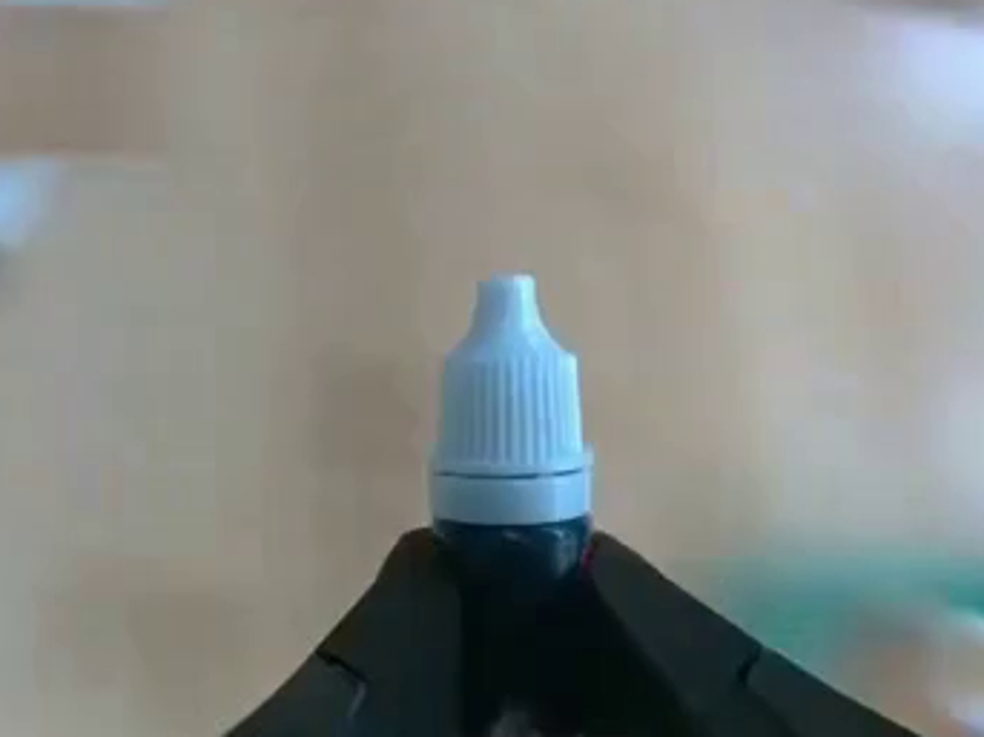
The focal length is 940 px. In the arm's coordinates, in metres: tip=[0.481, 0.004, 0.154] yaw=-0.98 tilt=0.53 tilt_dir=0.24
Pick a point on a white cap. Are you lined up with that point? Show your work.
White cap: pixel (509, 431)
Where the gripper would land: (527, 585)
Gap right in the picture: about -0.006 m
Gap up in the picture: about 0.016 m
Picture right, in the arm's axes = (cos(yaw), sin(yaw)) = (cos(-0.98), sin(-0.98)) = (0.557, -0.830)
Picture up, in the arm's axes = (-sin(yaw), cos(yaw)) = (0.830, 0.557)
Move = gap right * picture right + gap up * picture up = -0.006 * (0.557, -0.830) + 0.016 * (0.830, 0.557) = (0.010, 0.014) m
Goal = tip + move = (0.481, 0.004) + (0.010, 0.014) = (0.491, 0.018) m
Length of the move = sqrt(0.010^2 + 0.014^2) = 0.017 m
Lined up (within 0.02 m)? 0.017 < 0.02, so yes
